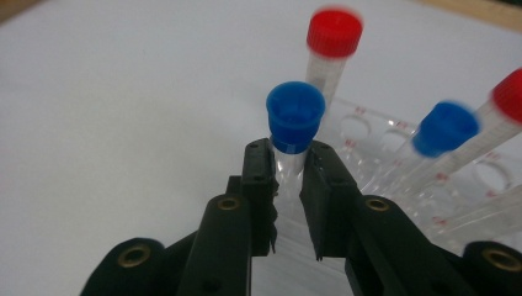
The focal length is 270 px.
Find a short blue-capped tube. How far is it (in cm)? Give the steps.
Pixel: (294, 100)
Edge pixels: (269, 117), (320, 117)
Size in pixels = 320 - 269 = 51 px
True size ≈ 1.3 cm
Depth = focal length · true size / size in pixels = 270 · 1.3 / 51 = 6.9 cm
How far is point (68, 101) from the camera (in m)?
0.237
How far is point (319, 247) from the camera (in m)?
0.079
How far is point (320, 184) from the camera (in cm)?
8.0
